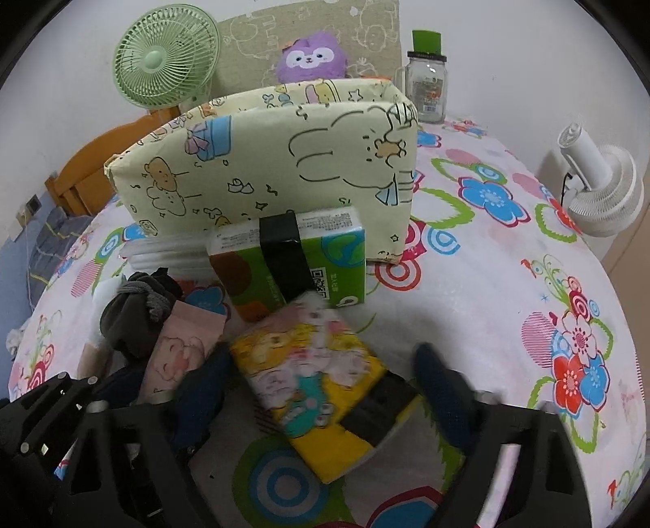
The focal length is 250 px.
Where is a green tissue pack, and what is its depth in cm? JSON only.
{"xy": [293, 260], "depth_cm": 11.2}
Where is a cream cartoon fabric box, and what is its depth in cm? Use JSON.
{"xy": [264, 163], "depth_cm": 10.8}
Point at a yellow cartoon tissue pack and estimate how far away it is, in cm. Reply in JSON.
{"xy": [321, 386], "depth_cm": 9.1}
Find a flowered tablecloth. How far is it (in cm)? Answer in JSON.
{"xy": [508, 284], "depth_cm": 13.7}
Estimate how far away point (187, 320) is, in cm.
12.1
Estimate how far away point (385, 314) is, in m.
0.136
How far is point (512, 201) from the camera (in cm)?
19.8
